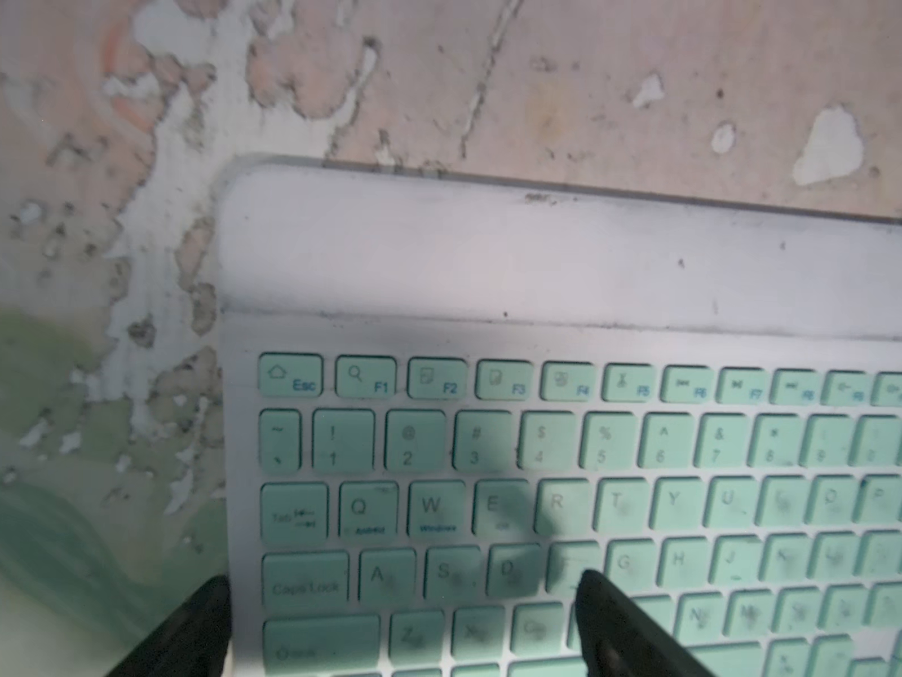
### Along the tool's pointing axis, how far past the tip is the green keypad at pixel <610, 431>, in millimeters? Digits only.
11

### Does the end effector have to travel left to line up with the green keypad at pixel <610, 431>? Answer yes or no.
No.

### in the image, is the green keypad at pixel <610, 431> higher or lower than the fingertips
Higher.

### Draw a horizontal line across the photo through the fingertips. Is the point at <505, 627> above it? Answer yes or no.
No.

